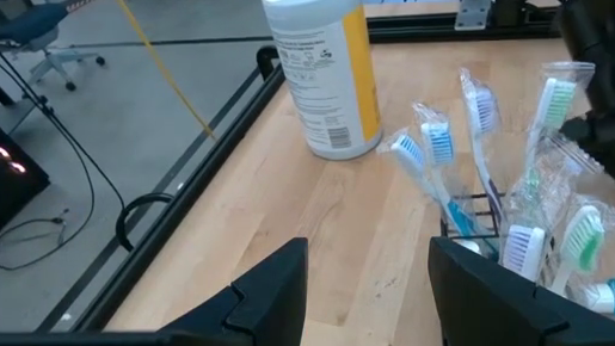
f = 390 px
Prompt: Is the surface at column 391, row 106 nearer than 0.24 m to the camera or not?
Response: no

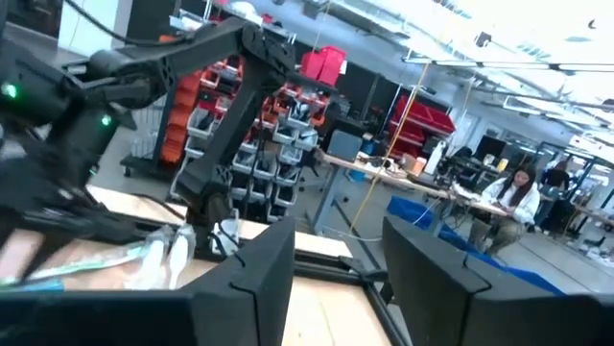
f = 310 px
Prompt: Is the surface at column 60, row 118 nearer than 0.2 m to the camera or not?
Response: no

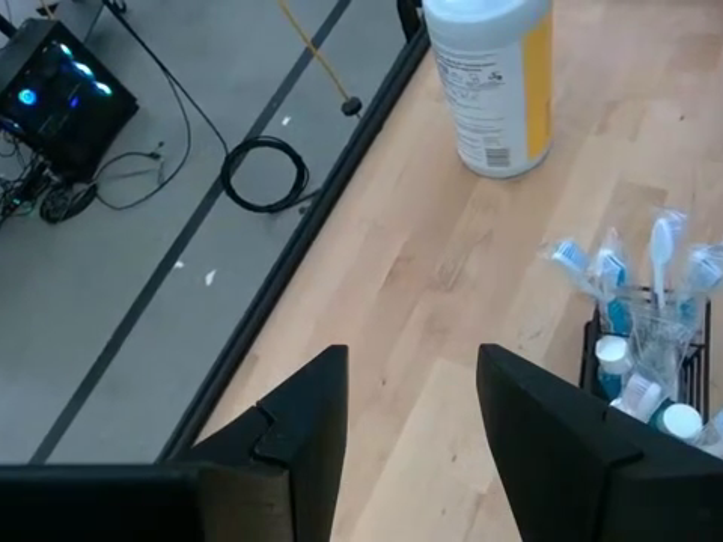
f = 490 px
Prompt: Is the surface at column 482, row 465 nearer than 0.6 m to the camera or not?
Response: yes

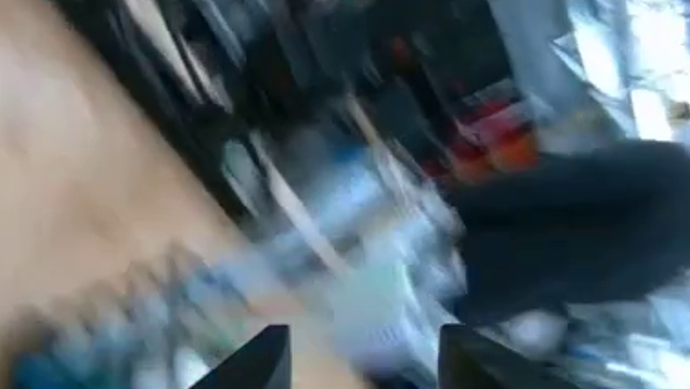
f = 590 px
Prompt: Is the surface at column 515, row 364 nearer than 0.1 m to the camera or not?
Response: yes

